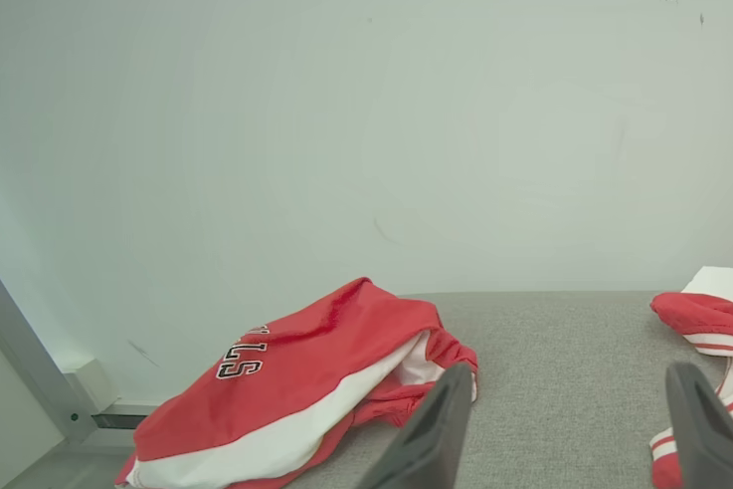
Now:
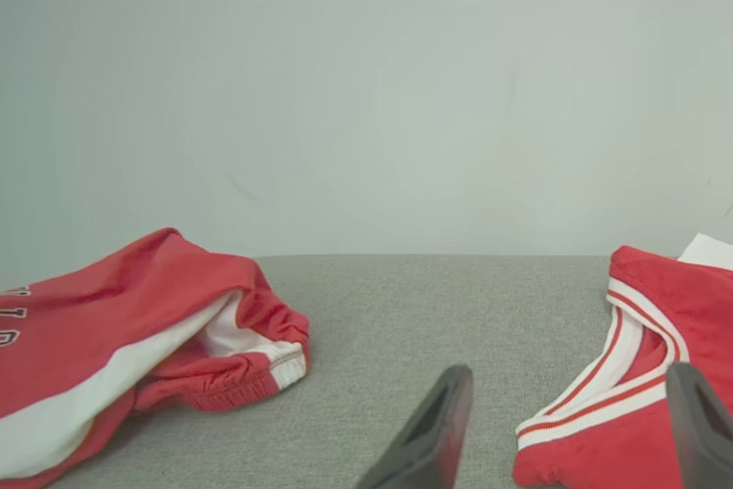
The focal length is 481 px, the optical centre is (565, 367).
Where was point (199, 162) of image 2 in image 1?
[350, 212]
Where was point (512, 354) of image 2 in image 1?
[646, 384]
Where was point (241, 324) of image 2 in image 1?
[428, 357]
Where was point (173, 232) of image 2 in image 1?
[366, 280]
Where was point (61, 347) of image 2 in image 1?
[296, 374]
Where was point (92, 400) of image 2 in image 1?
[326, 418]
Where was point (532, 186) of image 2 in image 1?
[638, 225]
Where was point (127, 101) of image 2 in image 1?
[296, 162]
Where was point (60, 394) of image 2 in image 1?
[299, 412]
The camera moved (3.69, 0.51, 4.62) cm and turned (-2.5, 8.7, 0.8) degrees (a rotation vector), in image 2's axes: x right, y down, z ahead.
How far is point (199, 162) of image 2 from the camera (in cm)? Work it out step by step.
In image 1: (350, 212)
Lens distortion: too large to triangulate
Depth ≈ 53.3 cm
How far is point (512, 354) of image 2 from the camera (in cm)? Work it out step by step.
In image 1: (646, 384)
Lens distortion: small
Corrected for the turn = (646, 384) rotated by (2.5, -8.7, -0.8) degrees = (572, 362)
Parallax in x = 572 - 512 = 60 px
Pixels from centre = 572 - 565 = 7 px
Depth = (focal length * move right - pixels from centre * move ahead) / parallax = (481 * 3.69 - 7 * 4.62) / 60 = (1774.89 - 32.34) / 60 = 1742.55 / 60 = 29.0 cm
